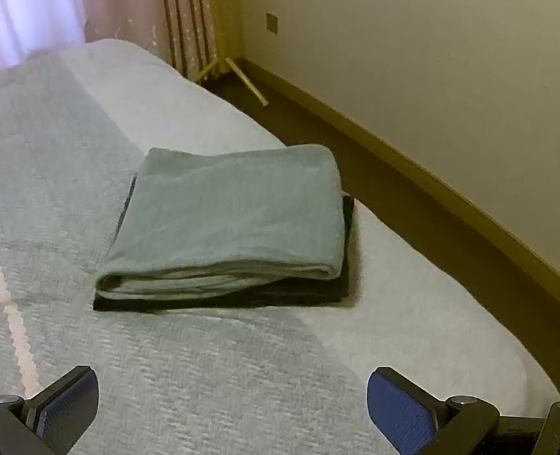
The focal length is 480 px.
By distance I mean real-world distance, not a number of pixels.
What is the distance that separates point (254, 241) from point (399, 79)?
1265mm

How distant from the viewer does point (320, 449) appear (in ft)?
1.56

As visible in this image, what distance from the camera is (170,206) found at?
664mm

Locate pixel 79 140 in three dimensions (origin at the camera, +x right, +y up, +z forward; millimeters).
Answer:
(-418, 189, 949)

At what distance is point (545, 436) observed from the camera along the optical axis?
0.07m

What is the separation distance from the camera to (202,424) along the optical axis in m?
0.51

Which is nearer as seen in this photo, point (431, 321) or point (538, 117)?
point (431, 321)

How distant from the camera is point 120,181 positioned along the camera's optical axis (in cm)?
84.4

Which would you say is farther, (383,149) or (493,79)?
(383,149)

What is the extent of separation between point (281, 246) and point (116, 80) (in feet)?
2.53

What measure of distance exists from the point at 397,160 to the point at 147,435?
1.51 m

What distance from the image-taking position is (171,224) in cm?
63.7

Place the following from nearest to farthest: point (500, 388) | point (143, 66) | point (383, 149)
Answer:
point (500, 388) → point (143, 66) → point (383, 149)

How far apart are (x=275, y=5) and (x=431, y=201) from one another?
1.08m

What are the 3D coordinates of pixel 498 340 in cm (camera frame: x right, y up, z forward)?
(28.8, -14.1, 57.5)

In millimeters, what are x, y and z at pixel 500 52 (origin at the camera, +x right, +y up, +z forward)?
(648, 507, 1235)

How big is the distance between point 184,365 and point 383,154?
4.796 ft

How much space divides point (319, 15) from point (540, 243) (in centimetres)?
117.6

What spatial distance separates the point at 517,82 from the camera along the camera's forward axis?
4.040 ft

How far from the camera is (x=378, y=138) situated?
184.5 cm

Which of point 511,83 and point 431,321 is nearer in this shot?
point 431,321

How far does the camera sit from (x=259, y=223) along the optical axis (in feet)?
1.98

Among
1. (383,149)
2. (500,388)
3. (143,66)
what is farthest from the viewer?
(383,149)
